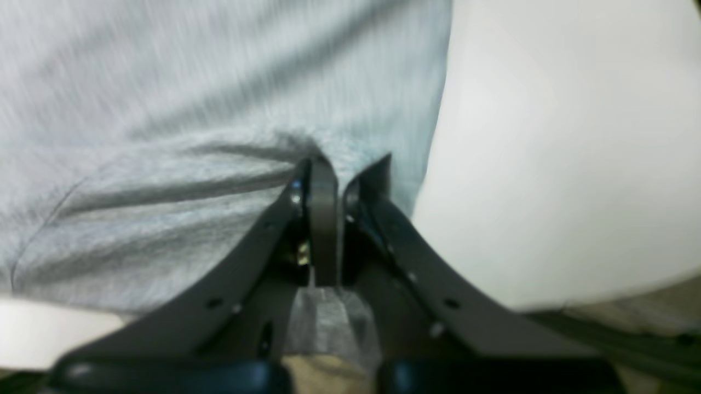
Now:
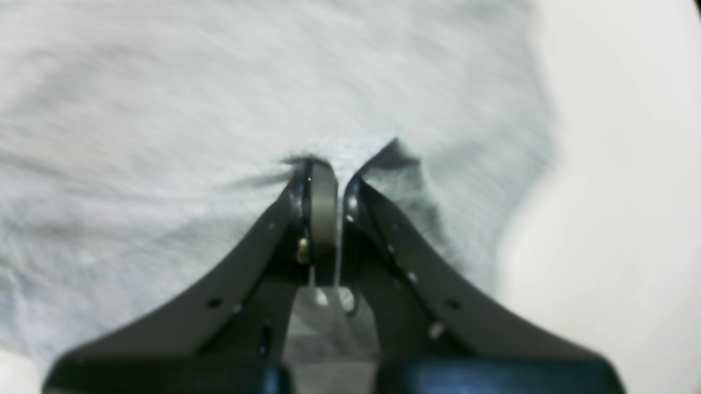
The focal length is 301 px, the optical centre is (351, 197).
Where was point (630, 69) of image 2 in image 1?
out of view
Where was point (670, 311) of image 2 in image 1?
out of view
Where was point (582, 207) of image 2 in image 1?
out of view
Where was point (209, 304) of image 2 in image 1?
on the gripper
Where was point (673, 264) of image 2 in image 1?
out of view
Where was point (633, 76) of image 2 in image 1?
out of view
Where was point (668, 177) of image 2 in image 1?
out of view
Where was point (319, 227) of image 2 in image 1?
moved
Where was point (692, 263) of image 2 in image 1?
out of view
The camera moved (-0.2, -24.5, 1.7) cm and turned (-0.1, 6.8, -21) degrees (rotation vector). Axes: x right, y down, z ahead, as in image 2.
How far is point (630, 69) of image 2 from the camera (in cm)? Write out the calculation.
Same point in image 1: out of view, so can't triangulate
Depth ≈ 20.5 cm
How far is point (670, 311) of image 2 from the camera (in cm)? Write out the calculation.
Same point in image 1: out of view, so can't triangulate
Depth ≈ 19.8 cm
